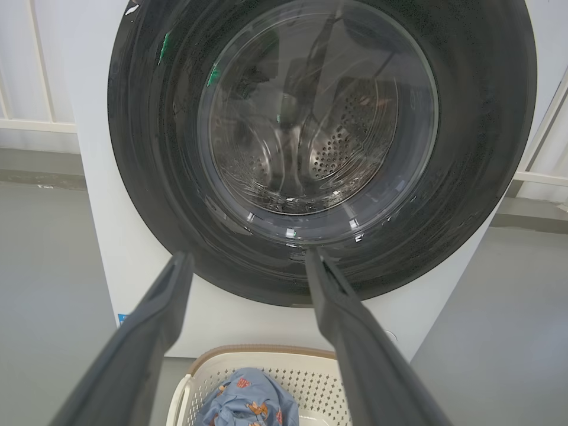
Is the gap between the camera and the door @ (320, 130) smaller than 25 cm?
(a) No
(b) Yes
(a) No
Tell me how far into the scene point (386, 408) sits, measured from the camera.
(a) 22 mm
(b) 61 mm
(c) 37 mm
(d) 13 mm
(b) 61 mm
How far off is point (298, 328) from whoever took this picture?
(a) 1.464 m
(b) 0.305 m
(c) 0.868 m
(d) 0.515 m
(d) 0.515 m
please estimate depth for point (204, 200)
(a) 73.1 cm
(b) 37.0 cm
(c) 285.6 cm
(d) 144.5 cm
(b) 37.0 cm
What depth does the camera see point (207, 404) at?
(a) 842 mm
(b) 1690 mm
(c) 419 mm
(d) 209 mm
(c) 419 mm
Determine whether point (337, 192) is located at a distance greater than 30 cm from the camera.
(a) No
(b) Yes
(b) Yes
